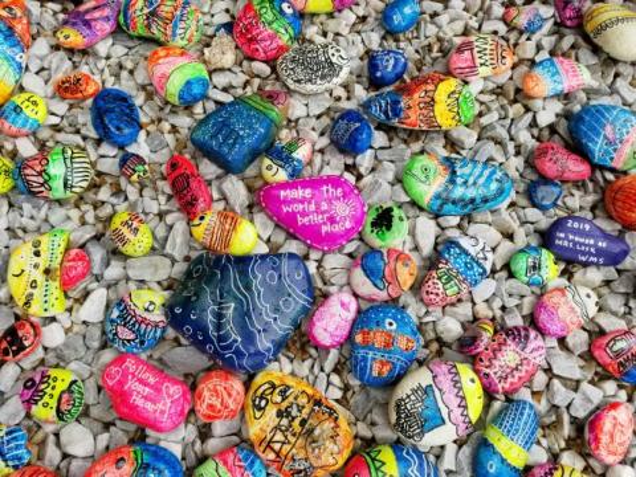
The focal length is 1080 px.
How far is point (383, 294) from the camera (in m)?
0.97
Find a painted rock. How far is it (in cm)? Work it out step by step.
Position in the image: (241, 306)
Endpoints: (168, 322), (313, 290)
Apparent size = sqrt((313 - 168)^2 + (322 - 290)^2) = 148 px
Physical size ≈ 13.1 cm
Depth = focal length * physical size / apparent size = 1080 * 13.1 / 148 = 95.6 cm
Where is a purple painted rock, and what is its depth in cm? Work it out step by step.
Position in the image: (316, 210)
Endpoints: (257, 196), (363, 220)
Apparent size = sqrt((363 - 257)^2 + (220 - 196)^2) = 109 px
Physical size ≈ 9.9 cm
Depth = focal length * physical size / apparent size = 1080 * 9.9 / 109 = 98.1 cm
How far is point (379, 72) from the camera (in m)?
1.05
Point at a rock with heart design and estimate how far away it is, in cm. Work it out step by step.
Position in the image: (146, 394)
Endpoints: (104, 369), (184, 418)
Apparent size = sqrt((184 - 104)^2 + (418 - 369)^2) = 94 px
Physical size ≈ 8.1 cm
Depth = focal length * physical size / apparent size = 1080 * 8.1 / 94 = 93.1 cm
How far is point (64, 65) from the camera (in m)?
1.06
